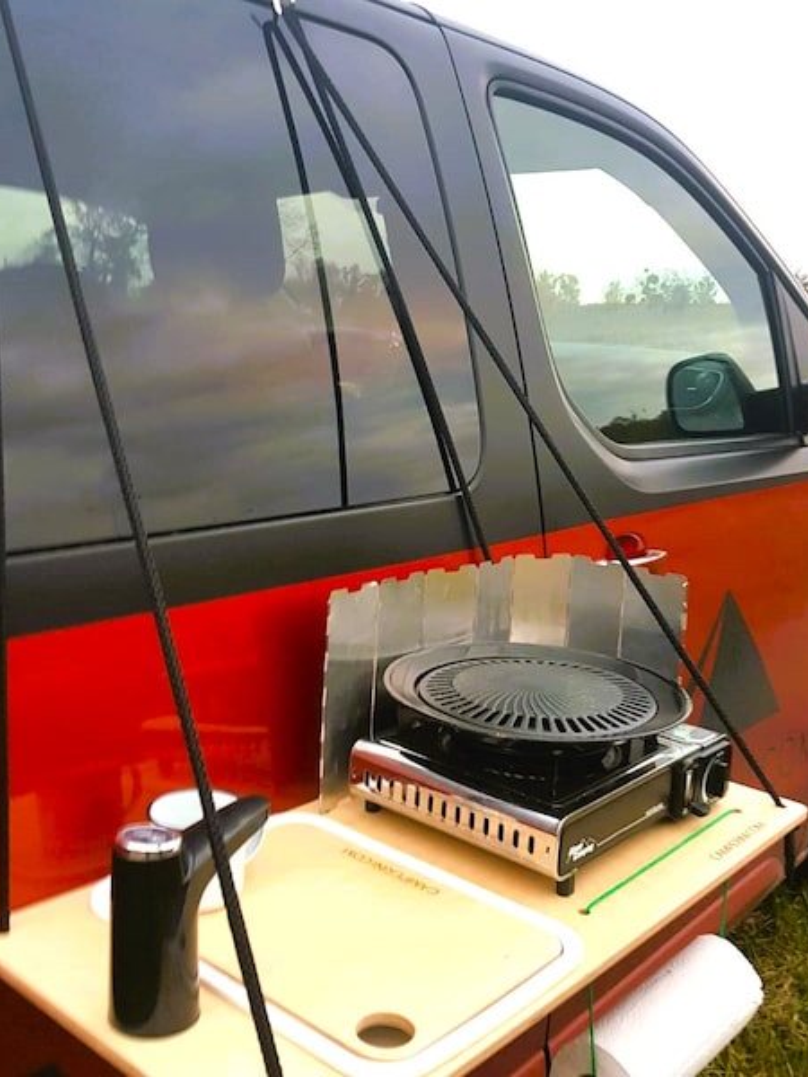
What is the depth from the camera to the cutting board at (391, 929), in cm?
103.8
